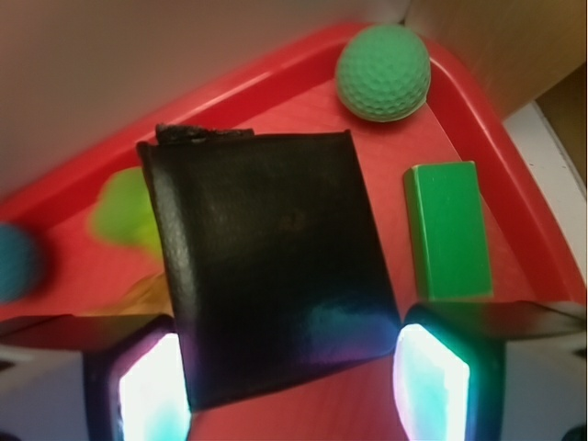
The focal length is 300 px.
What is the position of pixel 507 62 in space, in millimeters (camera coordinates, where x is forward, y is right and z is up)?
(117, 96, 68)

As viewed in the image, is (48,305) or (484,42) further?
(48,305)

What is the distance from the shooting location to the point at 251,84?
14.2cm

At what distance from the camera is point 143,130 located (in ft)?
0.471

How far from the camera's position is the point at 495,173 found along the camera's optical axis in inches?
5.37

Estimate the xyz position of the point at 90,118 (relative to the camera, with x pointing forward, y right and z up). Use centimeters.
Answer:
(13.2, -8.5, 4.8)

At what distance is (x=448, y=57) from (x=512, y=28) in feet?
0.111

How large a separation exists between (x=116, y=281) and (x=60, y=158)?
0.067 meters

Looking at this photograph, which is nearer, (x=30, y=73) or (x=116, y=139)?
(x=30, y=73)

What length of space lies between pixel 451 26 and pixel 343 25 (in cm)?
5.0

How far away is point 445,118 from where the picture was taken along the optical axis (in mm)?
149

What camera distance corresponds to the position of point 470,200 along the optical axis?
0.436 ft

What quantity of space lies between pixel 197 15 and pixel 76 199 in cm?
10.8

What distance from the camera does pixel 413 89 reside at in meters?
0.123

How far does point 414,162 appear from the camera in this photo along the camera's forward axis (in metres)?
0.151

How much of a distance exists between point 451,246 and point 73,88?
0.173m

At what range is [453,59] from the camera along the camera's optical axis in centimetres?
13.8

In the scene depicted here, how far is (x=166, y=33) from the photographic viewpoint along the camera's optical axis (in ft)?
0.373

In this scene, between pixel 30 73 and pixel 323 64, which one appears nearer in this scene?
pixel 30 73

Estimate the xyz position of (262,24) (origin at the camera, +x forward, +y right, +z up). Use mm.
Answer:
(128, -7, 88)
